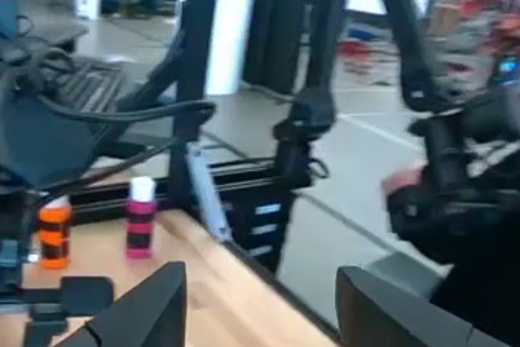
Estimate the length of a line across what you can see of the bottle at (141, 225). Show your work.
Actual span ≈ 10.4 cm
Edges: (141, 176), (141, 258)
Span in the image = 258 − 176 = 82 px
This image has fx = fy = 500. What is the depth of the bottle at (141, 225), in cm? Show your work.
Distance = focal length × actual span / span in the image = 500 × 10.4 / 82 = 63.4 cm
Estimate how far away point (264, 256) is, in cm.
90.8
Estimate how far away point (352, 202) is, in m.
2.918
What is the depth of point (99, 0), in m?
4.236
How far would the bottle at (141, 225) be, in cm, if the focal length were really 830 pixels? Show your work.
Distance = focal length × actual span / span in the image = 830 × 10.4 / 82 = 105.3 cm
